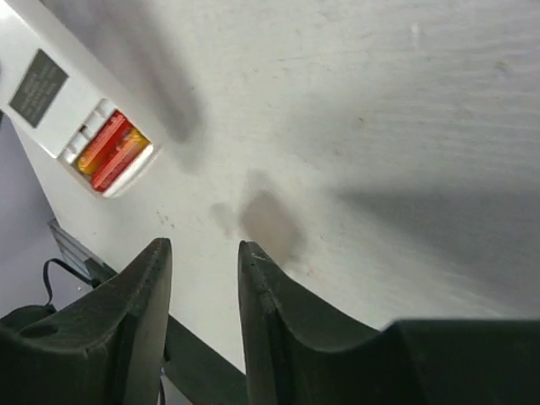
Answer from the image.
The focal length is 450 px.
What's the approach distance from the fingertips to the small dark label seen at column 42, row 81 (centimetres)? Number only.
8.1
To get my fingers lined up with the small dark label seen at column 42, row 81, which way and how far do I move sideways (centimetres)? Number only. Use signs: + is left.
+7.2
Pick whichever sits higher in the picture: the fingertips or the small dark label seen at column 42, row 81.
the small dark label seen at column 42, row 81
